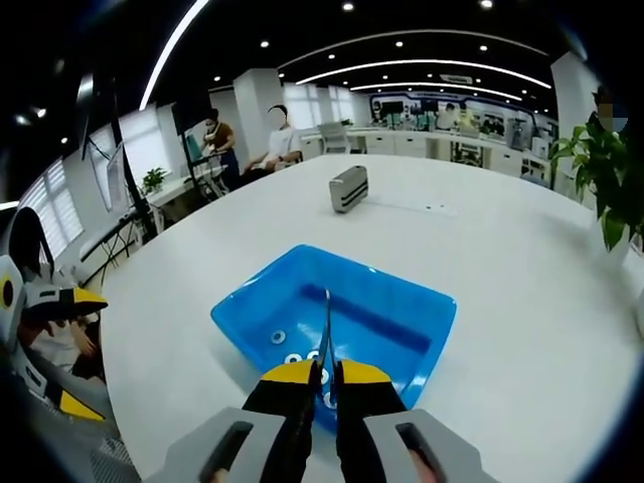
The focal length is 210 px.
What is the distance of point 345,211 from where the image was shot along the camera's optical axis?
15.98 inches

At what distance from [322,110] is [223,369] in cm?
631.2

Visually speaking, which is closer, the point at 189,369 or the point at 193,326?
the point at 189,369

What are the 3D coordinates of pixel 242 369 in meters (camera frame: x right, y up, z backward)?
(-0.078, -0.107, -0.169)

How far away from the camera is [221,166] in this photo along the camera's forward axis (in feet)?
6.422

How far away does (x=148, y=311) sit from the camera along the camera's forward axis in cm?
24.6

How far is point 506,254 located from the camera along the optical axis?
0.772 feet

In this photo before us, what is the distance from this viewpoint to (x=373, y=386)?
0.072 m

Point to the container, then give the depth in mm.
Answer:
[403,303], 166 mm

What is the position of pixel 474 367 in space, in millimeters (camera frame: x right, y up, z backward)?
(130, -97, -132)

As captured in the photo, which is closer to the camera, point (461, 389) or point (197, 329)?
point (461, 389)

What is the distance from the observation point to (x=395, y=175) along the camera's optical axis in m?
0.578

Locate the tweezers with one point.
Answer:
(327, 322)

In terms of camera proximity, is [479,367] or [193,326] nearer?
[479,367]

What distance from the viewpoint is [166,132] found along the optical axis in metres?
2.718

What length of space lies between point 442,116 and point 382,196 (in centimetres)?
493.7

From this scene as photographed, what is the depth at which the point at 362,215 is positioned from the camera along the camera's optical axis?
38.5cm

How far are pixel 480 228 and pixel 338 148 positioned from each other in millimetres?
2643

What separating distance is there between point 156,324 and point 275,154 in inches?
80.48
